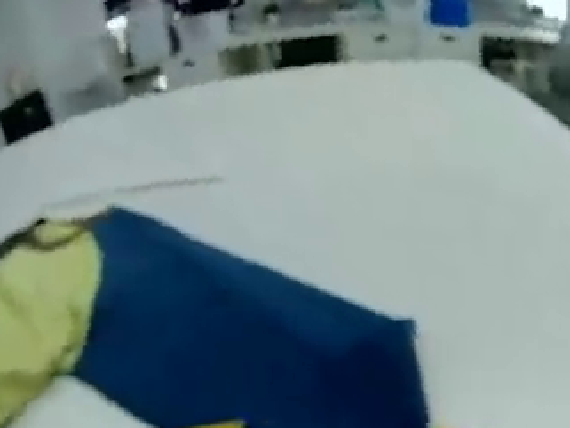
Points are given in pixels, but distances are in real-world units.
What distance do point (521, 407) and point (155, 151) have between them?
0.537m

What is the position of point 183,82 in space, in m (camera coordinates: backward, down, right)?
(-2.234, -0.849, -0.658)

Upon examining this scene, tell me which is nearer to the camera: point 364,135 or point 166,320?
point 166,320

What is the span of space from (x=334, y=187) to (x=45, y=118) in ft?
8.963

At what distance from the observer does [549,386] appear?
137mm

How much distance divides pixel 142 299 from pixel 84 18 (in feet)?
10.762

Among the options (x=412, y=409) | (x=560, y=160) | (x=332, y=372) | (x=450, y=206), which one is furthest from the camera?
(x=560, y=160)

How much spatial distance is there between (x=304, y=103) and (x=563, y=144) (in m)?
0.404

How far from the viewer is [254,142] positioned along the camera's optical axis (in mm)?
476

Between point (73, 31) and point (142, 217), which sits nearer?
point (142, 217)

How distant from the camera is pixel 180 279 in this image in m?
0.257

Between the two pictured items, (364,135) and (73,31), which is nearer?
(364,135)

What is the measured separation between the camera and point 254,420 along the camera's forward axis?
15.8 centimetres

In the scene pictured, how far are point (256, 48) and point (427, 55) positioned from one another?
4.601ft

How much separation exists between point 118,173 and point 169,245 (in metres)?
0.259

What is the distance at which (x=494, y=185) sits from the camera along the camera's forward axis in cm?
30.3

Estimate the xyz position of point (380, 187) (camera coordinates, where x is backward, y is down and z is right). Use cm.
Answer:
(-32.6, -2.5, 8.5)

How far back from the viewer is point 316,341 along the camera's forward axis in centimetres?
19.3

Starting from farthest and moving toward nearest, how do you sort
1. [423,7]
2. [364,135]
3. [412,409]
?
1. [423,7]
2. [364,135]
3. [412,409]

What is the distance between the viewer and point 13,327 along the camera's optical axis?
243 millimetres

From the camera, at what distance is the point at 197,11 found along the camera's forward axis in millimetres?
3777

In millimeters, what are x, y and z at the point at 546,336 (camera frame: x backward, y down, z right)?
(-162, 66, 145)

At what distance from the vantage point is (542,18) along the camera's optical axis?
368.1 cm
